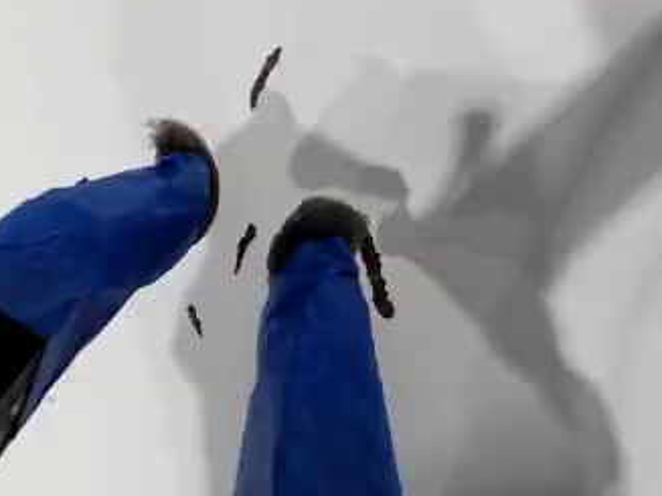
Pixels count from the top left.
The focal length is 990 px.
Checking: how far is pixel (260, 98) from my camera right now (centimeters)? 16.3 centimeters.
For this image, is pixel (373, 130) less than 30 centimeters away from the camera? Yes.
I'd like the distance from the camera to pixel (35, 494). [centimeters] 20.1 centimeters.
Could you estimate how far pixel (55, 19) is from the camera (centimeters)? 17.7 centimeters.
distance from camera to pixel (316, 150) (centimeters)? 16.1 centimeters.
Roughly how far is pixel (373, 130) from pixel (55, 19) in the actual scene (centimeters)? 6.3 centimeters.
Guess how far pixel (407, 349) is from the lens. [centimeters] 16.1 centimeters.
Using depth, how far is pixel (407, 349) from pixel (260, 98) (centimeters)? 4.7 centimeters.
